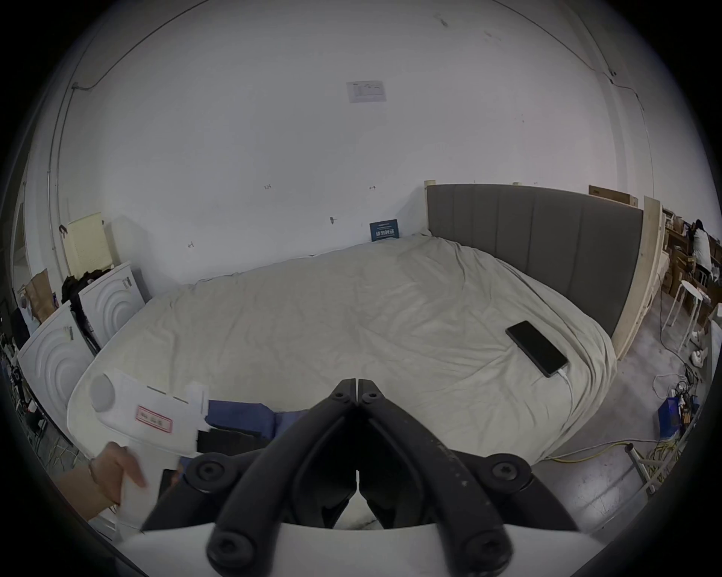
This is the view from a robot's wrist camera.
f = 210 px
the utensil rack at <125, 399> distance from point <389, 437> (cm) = Not visible.
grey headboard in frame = YES.
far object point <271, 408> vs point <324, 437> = point <271, 408>
